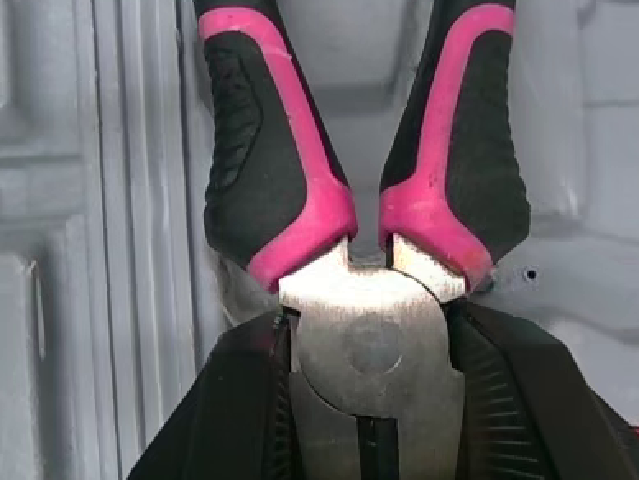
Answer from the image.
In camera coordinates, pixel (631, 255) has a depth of 5.1 inches.
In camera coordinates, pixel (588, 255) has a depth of 5.1 inches.
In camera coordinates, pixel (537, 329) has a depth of 3.2 inches.
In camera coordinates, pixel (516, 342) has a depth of 3.0 inches.
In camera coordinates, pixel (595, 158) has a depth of 5.2 inches.
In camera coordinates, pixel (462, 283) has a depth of 3.6 inches.
